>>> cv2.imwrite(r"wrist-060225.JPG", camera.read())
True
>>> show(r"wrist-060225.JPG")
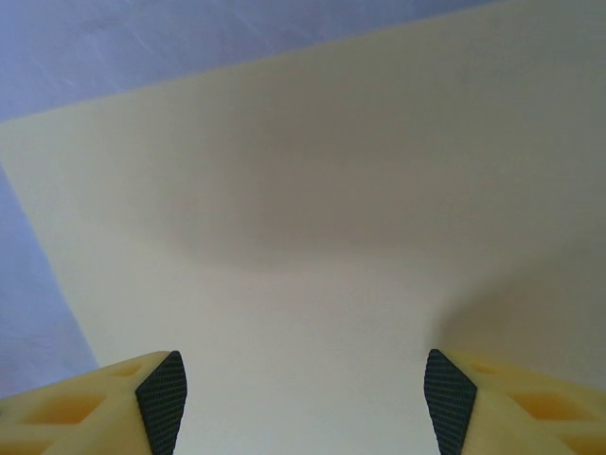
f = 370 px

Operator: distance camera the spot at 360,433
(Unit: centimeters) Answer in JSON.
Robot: {"estimate_cm": 12.3}
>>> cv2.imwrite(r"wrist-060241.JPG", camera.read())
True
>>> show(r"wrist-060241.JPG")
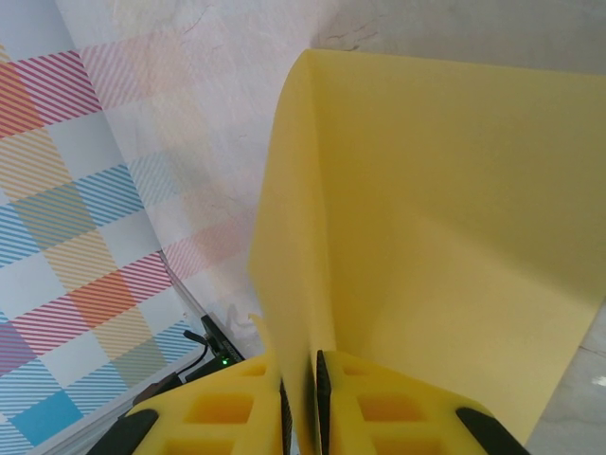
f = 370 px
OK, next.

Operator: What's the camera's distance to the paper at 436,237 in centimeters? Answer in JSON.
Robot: {"estimate_cm": 10.5}
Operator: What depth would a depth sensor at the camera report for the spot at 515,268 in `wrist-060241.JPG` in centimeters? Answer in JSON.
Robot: {"estimate_cm": 9.1}
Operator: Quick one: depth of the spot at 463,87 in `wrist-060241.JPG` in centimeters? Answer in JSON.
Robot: {"estimate_cm": 8.3}
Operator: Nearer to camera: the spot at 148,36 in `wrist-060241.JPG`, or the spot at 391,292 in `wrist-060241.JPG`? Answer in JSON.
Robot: {"estimate": "spot at 391,292 in `wrist-060241.JPG`"}
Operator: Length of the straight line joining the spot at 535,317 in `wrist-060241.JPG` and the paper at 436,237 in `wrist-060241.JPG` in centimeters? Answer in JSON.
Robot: {"estimate_cm": 3.1}
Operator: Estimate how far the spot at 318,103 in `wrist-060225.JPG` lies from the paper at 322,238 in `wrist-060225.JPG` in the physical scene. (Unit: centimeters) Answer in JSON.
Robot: {"estimate_cm": 3.4}
